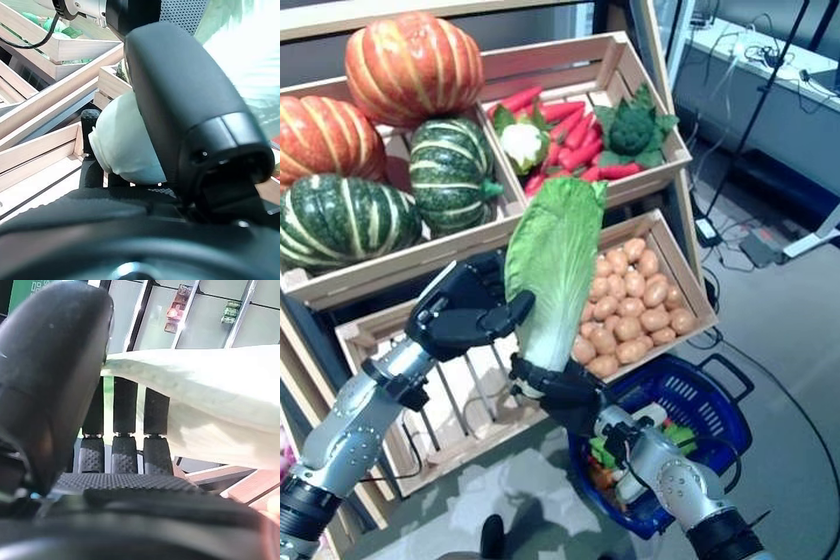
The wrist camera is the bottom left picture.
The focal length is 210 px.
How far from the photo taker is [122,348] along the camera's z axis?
7.241ft

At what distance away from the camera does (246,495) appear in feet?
2.343

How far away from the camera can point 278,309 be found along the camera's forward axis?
194.7cm

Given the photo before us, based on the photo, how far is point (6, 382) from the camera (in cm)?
4.9

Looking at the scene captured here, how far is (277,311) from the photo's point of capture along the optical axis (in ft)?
6.390

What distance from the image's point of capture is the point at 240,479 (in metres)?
0.740
